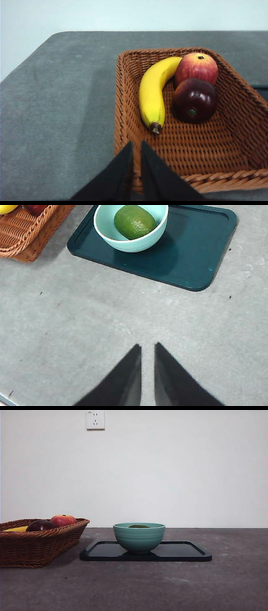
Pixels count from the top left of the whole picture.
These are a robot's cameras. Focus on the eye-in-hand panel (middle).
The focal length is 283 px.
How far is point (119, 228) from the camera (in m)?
0.46
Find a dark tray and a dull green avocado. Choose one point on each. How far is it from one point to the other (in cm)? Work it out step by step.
Dark tray: pixel (204, 255), depth ≈ 44.3 cm
Dull green avocado: pixel (134, 221), depth ≈ 43.9 cm
Difference across the image ≈ 12.1 cm
Depth difference = 44.3 − 43.9 = 0.4 cm
Total distance = √(difference across the image² + depth difference²) = √(12.1² + 0.4²) = 12.1 cm
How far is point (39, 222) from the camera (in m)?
0.47
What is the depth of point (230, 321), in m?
0.38
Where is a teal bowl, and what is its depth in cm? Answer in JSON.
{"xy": [102, 226], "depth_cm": 45.8}
